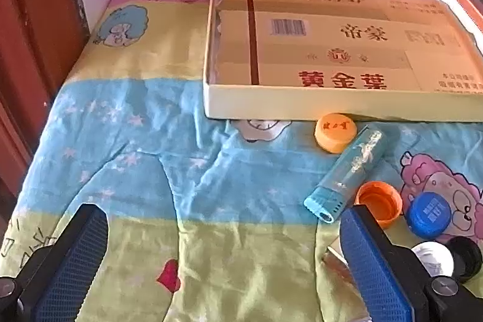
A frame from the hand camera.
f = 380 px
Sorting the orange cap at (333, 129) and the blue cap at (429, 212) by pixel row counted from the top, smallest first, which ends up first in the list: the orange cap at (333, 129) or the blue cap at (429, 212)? the orange cap
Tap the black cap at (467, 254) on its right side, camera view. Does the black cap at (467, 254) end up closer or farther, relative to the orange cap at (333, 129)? closer
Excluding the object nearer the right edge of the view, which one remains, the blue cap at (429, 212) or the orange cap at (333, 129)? the orange cap
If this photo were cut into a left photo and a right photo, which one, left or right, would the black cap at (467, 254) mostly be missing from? left
